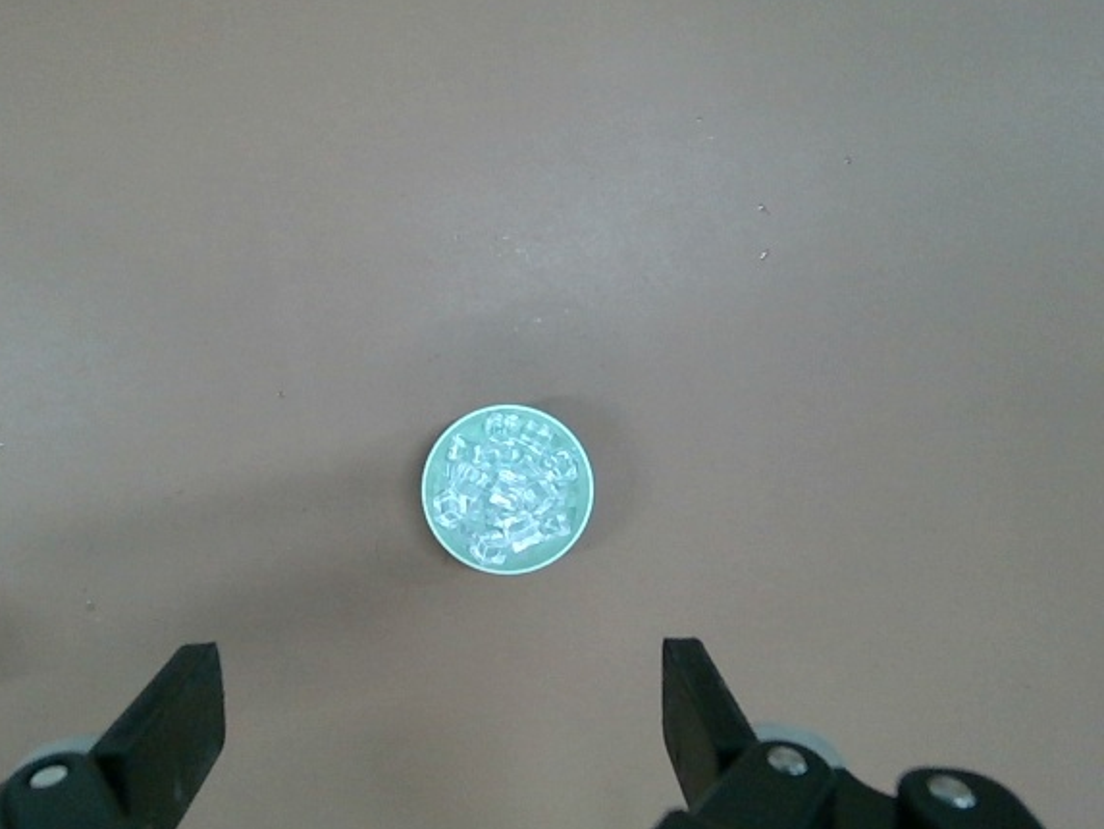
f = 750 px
Width-wise, the green bowl comes in at 13.3 centimeters.
In this image, the depth of the green bowl is roughly 58.7 centimeters.
